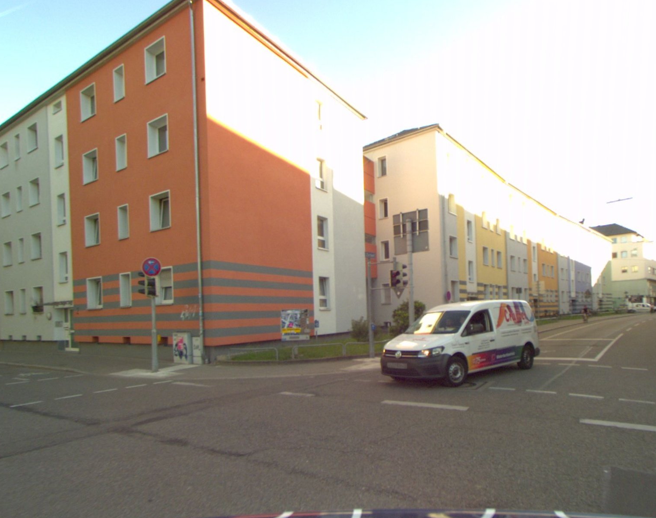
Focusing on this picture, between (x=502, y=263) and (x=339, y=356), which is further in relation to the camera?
(x=502, y=263)

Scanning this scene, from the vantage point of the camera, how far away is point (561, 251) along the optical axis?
148 feet

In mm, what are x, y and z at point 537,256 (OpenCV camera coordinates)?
(21261, -183, 38486)

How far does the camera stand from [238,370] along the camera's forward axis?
12.3 m

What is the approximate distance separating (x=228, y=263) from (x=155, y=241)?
3.28m

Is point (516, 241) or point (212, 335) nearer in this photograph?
point (212, 335)

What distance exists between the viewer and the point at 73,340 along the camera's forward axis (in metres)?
20.1

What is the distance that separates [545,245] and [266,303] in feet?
120

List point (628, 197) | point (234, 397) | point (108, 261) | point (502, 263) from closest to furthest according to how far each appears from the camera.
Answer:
point (234, 397) → point (108, 261) → point (628, 197) → point (502, 263)

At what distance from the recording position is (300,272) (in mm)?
16907

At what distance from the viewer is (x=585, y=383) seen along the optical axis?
7.65 meters

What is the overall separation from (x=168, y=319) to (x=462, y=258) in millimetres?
18125

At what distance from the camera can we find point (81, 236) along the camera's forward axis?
61.0ft

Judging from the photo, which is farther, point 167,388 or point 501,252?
point 501,252

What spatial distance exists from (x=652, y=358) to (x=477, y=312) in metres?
7.17

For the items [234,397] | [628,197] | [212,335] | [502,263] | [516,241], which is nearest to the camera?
[234,397]

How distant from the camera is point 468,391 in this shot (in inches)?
293

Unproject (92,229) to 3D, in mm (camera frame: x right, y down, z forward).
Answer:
(-10339, -1159, 18689)

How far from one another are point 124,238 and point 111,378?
714cm

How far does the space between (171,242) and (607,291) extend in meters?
67.8

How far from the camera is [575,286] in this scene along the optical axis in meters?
48.1

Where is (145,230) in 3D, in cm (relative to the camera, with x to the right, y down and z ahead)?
(-676, -94, 1563)

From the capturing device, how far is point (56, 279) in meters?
20.1
